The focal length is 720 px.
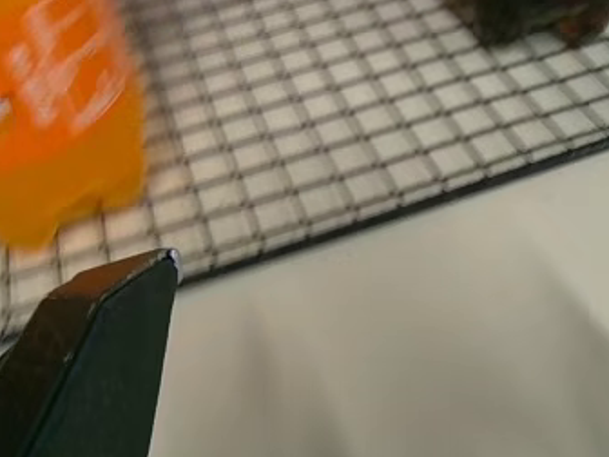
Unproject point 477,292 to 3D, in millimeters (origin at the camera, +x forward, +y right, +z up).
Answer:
(170, 42, -16)

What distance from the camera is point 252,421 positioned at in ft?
0.512

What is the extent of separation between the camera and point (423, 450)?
147mm

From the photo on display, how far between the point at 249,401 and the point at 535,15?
14.0cm

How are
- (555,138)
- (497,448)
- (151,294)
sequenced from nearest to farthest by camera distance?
1. (151,294)
2. (497,448)
3. (555,138)

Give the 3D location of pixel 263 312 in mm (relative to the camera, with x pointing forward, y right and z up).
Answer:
(174, -10, -20)

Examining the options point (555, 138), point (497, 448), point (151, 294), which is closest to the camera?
point (151, 294)

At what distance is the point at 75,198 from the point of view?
7.29 inches

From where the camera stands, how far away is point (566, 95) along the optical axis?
0.683ft

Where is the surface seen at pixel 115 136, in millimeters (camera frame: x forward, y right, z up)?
(181, -46, 23)

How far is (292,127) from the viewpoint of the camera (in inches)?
8.40

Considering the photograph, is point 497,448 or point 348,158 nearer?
point 497,448

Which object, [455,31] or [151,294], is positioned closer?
[151,294]

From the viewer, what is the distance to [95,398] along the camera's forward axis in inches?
2.97

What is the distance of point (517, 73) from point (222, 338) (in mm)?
121

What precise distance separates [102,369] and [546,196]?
14.1 cm

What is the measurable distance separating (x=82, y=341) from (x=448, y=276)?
0.115 metres

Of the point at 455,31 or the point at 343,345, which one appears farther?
the point at 455,31

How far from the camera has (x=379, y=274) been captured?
6.96 inches

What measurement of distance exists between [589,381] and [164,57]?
0.170 m

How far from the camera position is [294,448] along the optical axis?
151mm

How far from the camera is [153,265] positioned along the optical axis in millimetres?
98

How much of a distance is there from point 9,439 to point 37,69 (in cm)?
10.9
